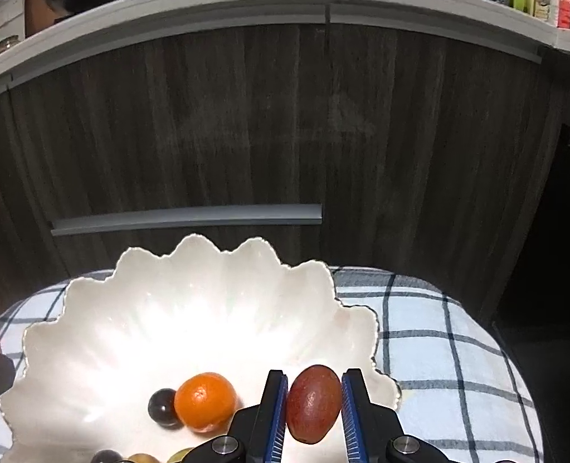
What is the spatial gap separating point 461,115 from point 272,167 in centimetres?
32.0

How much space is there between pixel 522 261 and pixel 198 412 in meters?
0.634

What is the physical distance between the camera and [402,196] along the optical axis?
567mm

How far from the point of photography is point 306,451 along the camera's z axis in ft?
0.629

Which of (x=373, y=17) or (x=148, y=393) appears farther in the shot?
(x=373, y=17)

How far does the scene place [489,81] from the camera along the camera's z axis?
43.9 cm

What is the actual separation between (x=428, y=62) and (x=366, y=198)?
0.255 meters

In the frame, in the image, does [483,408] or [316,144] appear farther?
[316,144]

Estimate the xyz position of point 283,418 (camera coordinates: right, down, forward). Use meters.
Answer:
(-0.001, 0.056, 0.093)

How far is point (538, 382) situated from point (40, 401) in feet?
2.414

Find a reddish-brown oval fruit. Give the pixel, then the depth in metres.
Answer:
(313, 404), 0.102 metres

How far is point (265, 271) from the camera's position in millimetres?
289

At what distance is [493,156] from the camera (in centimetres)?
50.7

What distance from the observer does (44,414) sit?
0.186 meters

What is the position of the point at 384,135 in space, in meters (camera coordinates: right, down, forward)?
(0.153, -0.155, 0.512)

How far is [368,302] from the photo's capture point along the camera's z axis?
0.319 metres

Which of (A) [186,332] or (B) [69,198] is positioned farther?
(B) [69,198]

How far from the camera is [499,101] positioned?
453 millimetres
